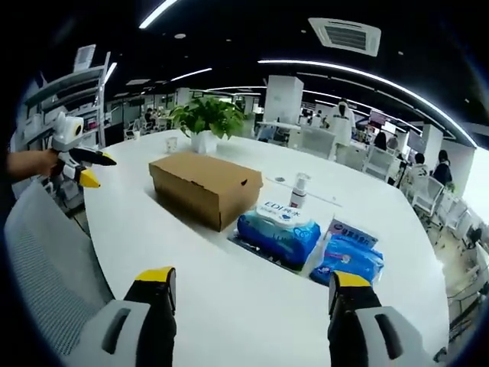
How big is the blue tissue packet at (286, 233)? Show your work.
True size: about 13.2 cm
Endpoints: (249, 210), (311, 249)
Apparent size = sqrt((311 - 249)^2 + (249 - 210)^2) = 73 px
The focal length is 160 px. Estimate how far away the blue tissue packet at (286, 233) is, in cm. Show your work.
Distance = focal length * true size / apparent size = 160 * 13.2 / 73 = 28.9 cm
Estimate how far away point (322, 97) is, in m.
5.077
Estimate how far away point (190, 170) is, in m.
0.360
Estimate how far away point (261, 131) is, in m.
4.197
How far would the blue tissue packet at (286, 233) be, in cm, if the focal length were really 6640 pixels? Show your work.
Distance = focal length * true size / apparent size = 6640 * 13.2 / 73 = 1200.7 cm
